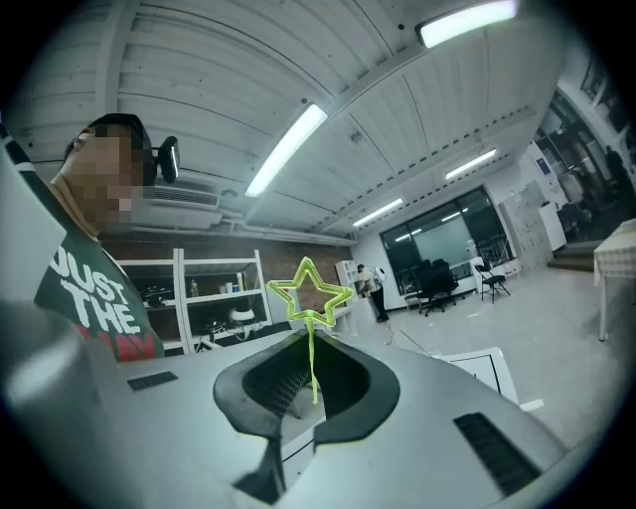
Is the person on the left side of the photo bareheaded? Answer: No, they're wearing a cap.
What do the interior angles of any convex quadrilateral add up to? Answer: The interior angles of a convex quadrilateral add up to 360 degrees.
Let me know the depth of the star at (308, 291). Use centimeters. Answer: The camera is 336 cm from the star at (308, 291).
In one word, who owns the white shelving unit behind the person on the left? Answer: Unknown; the photo can't show who owns it.
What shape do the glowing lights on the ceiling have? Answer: The ceiling lights are long, narrow rectangles.
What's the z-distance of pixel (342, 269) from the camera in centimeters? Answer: Somewhere near 416 cm.
